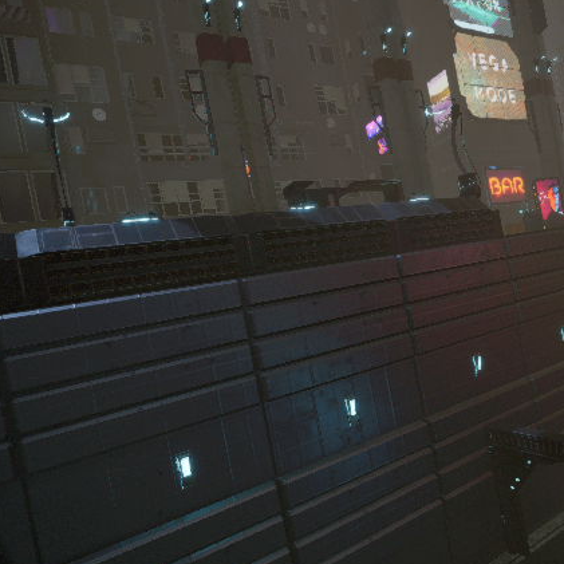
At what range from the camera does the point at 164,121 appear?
2378 cm

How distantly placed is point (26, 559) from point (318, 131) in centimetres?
2582

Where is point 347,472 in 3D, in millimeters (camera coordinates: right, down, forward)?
(2076, 5989, 13080)

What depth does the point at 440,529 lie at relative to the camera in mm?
14634

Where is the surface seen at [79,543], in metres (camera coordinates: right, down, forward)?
(-4.76, 6.18, 9.95)

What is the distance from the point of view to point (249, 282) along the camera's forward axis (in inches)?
493

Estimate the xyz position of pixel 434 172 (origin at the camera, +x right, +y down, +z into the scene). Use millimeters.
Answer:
(12783, -9079, 35872)

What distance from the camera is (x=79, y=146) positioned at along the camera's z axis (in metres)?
21.9

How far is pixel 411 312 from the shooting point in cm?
1506

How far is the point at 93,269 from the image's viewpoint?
11.5 meters

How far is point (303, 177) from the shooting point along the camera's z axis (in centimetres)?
2722

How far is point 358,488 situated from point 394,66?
65.5 feet

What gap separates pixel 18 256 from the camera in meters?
10.9

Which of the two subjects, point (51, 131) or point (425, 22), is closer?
point (51, 131)

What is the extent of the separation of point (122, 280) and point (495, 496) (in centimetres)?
1573

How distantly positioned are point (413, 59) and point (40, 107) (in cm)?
2925

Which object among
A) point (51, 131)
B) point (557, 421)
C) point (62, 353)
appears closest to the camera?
point (62, 353)

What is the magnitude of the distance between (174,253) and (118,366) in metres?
3.44

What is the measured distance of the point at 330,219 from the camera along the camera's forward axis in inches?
590

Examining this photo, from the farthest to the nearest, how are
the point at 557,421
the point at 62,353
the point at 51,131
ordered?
the point at 557,421 → the point at 51,131 → the point at 62,353

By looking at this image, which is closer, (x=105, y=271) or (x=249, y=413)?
(x=105, y=271)

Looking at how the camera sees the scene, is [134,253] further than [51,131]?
No

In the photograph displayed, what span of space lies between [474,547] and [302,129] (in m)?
23.9
